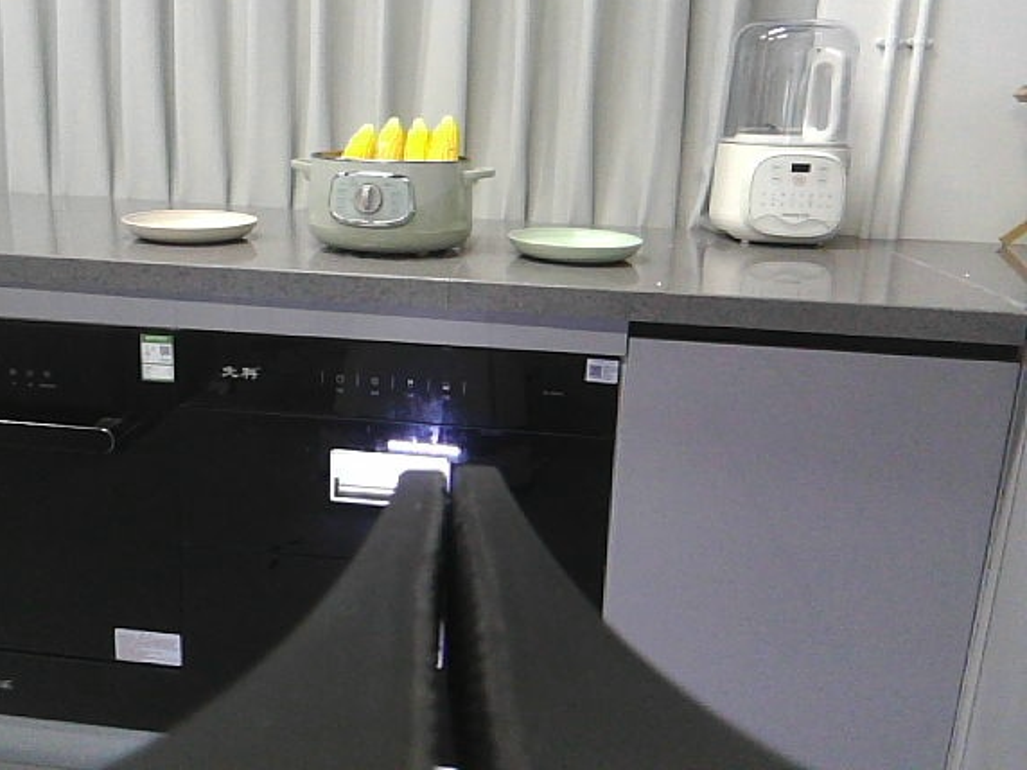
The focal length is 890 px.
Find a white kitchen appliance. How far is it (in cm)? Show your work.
Location: (781, 151)
Edge pixels: (773, 241), (794, 23)
Span in pixels = sqrt((794 - 773)^2 + (241 - 23)^2) = 219 px
Real span: about 35.1 cm
Depth = focal length * real span / span in pixels = 890 * 35.1 / 219 = 142.6 cm
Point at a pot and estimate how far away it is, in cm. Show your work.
Location: (370, 205)
Edge pixels: (309, 200), (471, 207)
Span in pixels = sqrt((471 - 309)^2 + (207 - 200)^2) = 162 px
Real span: about 24.4 cm
Depth = focal length * real span / span in pixels = 890 * 24.4 / 162 = 134.0 cm
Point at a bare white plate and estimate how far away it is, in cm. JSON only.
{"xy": [550, 241], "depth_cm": 129.4}
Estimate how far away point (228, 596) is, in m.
1.302
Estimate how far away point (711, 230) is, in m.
1.649
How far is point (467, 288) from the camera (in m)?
1.139
